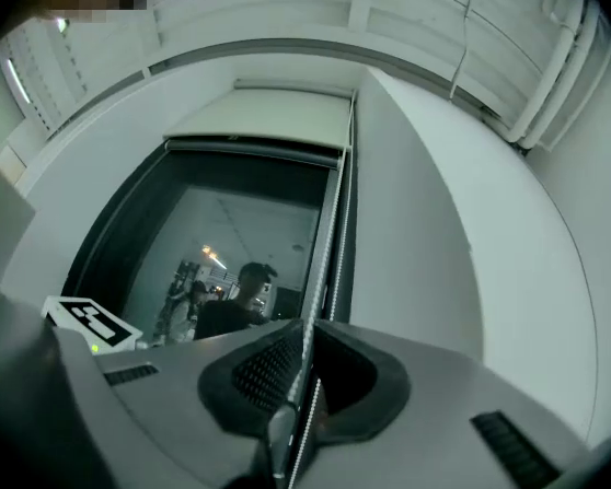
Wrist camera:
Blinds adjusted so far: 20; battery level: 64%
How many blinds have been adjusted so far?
20 blinds
depth of the roller blind at <264, 121>
Around 20.3 inches
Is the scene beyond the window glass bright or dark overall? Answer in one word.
Dark
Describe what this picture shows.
A wide-angle view from a gripper shows its jaws around a beaded cord beside a dark window with a partly lowered pale blind, and people are reflected in the glass.
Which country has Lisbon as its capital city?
Portugal
